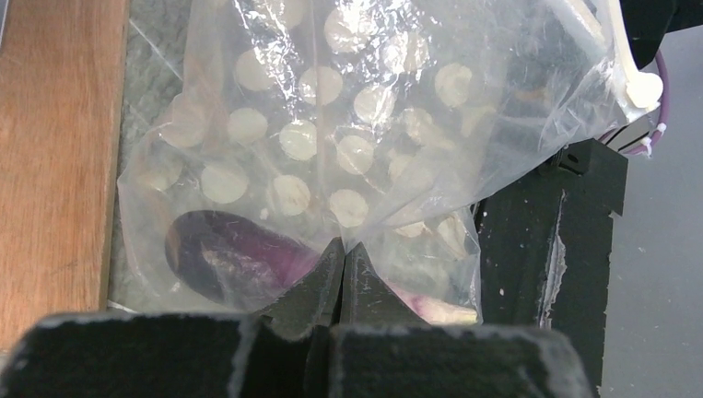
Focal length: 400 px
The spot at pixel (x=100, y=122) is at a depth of 24.5 centimeters.
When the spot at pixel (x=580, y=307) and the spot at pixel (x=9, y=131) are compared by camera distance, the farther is the spot at pixel (x=580, y=307).
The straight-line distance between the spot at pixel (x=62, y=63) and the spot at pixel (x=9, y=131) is 5.4 centimeters.
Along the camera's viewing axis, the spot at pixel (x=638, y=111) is 18.5 centimeters out.
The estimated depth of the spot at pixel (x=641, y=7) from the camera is 26.1 centimeters.
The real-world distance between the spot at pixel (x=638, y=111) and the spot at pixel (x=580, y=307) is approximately 16.2 centimeters.
